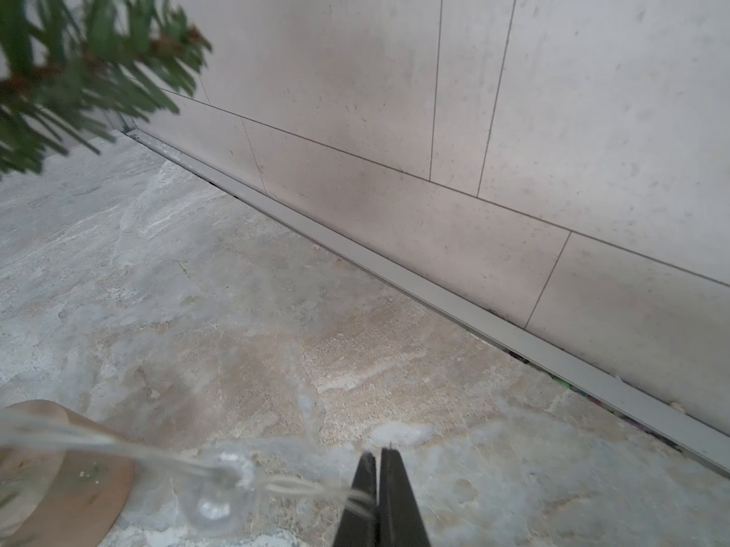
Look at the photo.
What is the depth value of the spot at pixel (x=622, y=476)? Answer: 155 mm
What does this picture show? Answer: A dark gripper holds a clear strand above a marbled grey and beige surface next to a pale panelled wall, with a green needled branch in the top left corner.
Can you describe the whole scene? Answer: A marbled grey and beige surface meets a pale wall with thin dark lines, and a grey strip runs along the join. A green needled branch hangs into the top left, and part of a tan rounded object shows at the bottom left. At the bottom, the dark tips of a gripper are at the end of a blurry, clear strand.
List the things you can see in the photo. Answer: Green branch, pale wall, grey strip, marbled surface, clear strand, dark gripper tips, tan rounded object
